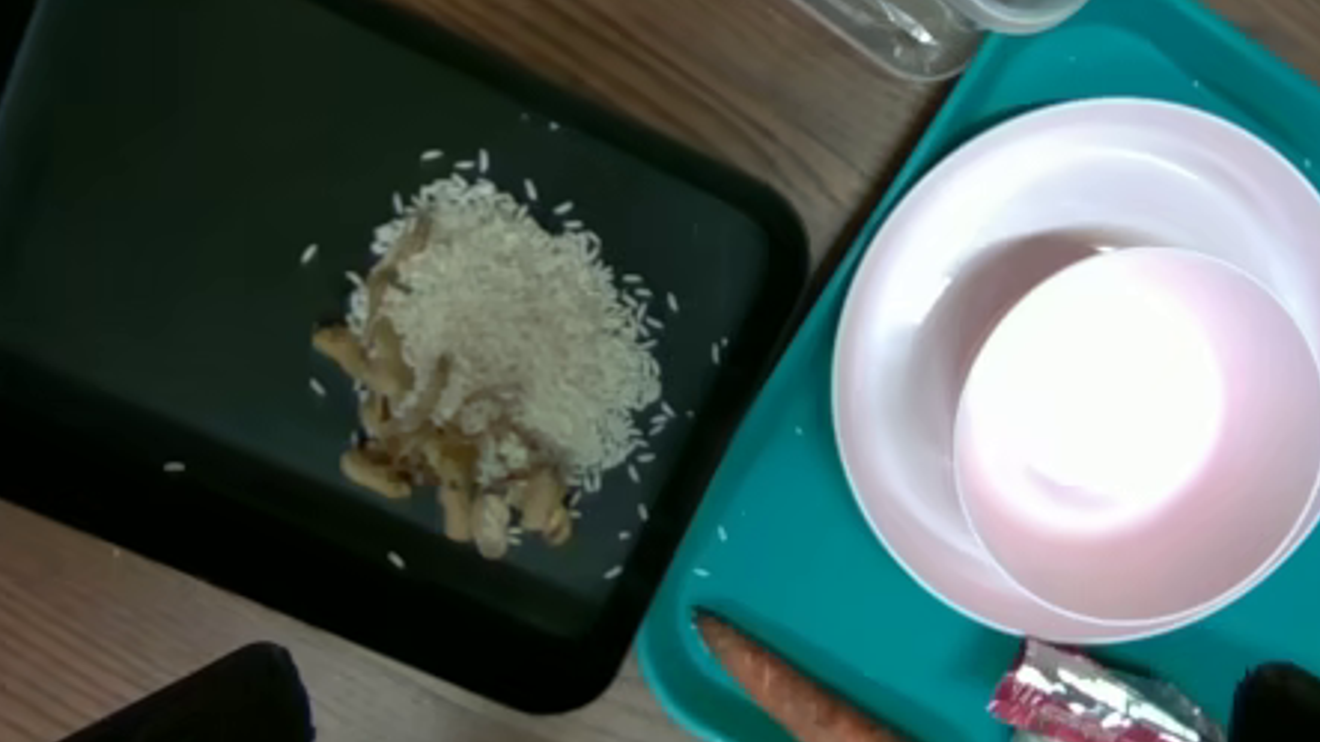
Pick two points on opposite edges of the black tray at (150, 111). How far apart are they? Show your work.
Physical span ≈ 18.9 cm
Edges: (155, 558), (400, 14)
Apparent span = sqrt((400 - 155)^2 + (558 - 14)^2) = 597 px
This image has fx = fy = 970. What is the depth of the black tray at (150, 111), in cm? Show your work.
Depth = focal length * physical span / apparent span = 970 * 18.9 / 597 = 30.7 cm
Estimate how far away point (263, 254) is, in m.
0.32
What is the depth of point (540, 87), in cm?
31.7
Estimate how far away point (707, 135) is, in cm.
32.9
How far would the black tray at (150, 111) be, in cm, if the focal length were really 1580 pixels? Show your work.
Depth = focal length * physical span / apparent span = 1580 * 18.9 / 597 = 50.0 cm
